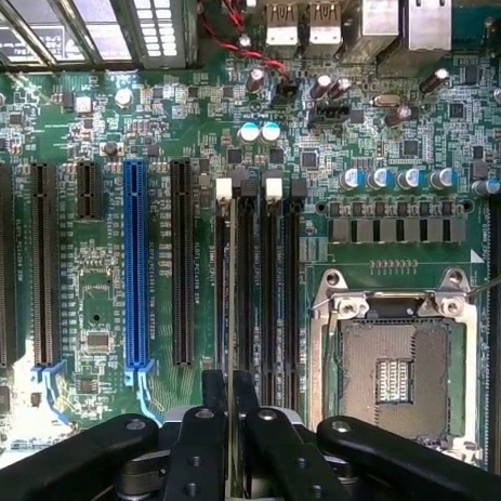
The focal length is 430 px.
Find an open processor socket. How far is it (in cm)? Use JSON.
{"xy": [398, 369], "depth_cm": 19.3}
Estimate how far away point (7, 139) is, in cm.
19.4
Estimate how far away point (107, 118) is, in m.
0.193
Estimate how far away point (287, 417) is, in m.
0.110
